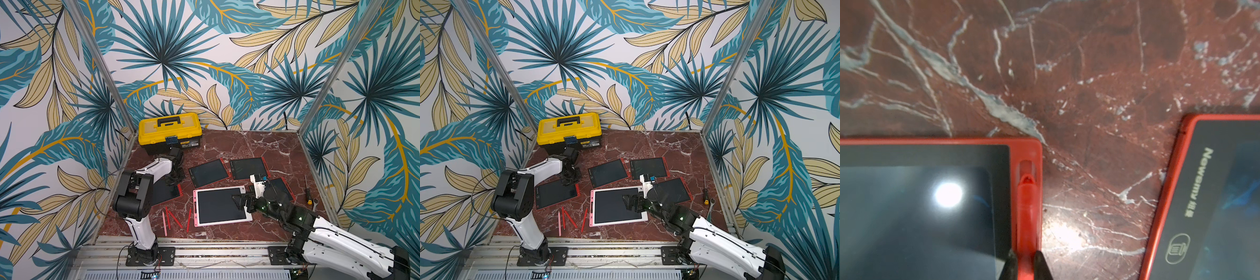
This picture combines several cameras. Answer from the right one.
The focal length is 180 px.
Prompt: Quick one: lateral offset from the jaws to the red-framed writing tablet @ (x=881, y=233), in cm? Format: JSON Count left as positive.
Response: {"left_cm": 7.3}

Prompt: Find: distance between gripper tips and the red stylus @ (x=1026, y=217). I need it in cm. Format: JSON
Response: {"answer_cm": 2.5}

